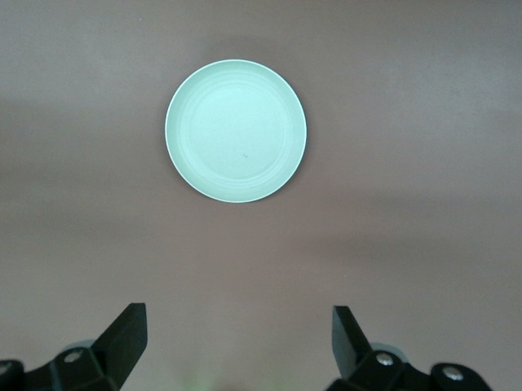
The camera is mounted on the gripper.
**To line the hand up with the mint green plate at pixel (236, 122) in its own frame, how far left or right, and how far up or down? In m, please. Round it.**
It's 0.03 m left and 0.14 m up in the gripper's frame.

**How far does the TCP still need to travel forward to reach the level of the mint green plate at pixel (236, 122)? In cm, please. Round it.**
Close to 38 cm.

